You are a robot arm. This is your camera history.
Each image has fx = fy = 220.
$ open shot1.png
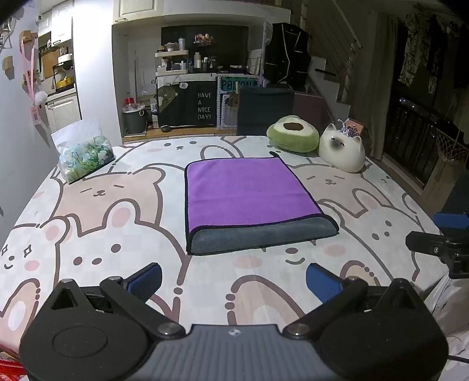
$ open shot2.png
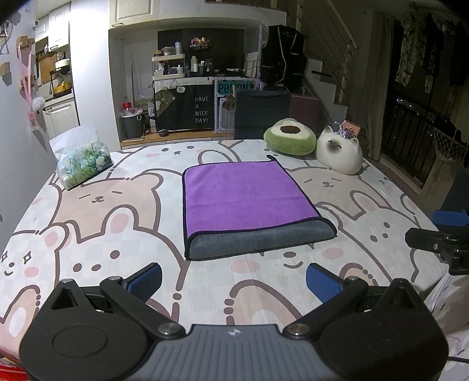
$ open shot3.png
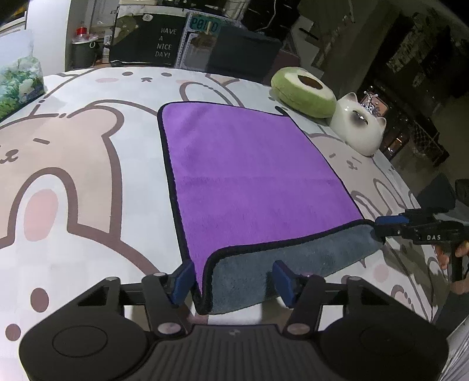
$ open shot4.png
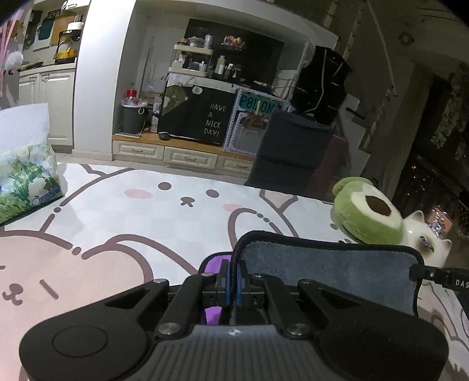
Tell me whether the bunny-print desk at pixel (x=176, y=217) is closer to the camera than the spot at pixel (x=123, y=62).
Yes

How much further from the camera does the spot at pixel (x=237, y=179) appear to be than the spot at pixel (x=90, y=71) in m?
Roughly 0.83 m

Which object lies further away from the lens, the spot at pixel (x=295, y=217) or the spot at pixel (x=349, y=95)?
The spot at pixel (x=349, y=95)

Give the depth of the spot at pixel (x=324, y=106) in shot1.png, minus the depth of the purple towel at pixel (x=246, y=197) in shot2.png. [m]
1.61 m

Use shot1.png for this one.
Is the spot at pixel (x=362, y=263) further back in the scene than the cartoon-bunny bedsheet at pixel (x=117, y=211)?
No

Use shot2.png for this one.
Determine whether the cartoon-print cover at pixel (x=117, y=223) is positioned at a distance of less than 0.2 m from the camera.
No

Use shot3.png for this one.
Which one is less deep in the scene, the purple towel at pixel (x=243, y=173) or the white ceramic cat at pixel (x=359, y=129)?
The purple towel

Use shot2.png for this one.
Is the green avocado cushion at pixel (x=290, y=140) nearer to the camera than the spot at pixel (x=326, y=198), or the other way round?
The spot at pixel (x=326, y=198)

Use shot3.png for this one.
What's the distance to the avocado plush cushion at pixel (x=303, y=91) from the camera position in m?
Roughly 0.43 m

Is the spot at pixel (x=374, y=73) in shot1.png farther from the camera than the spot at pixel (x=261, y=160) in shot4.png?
Yes

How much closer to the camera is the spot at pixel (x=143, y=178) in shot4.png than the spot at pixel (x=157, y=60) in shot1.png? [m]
1.32 m

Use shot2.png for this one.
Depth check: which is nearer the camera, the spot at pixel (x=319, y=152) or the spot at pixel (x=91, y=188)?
The spot at pixel (x=91, y=188)

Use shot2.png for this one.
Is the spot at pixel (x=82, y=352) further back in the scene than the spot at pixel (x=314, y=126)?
No

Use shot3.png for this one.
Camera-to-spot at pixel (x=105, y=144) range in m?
Roughly 0.23 m

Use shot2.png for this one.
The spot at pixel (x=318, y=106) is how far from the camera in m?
Roughly 1.93 m

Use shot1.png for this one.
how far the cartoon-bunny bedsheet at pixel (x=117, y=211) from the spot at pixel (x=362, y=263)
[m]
Roughly 0.52 m

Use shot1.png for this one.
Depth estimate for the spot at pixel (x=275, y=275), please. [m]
Roughly 0.34 m

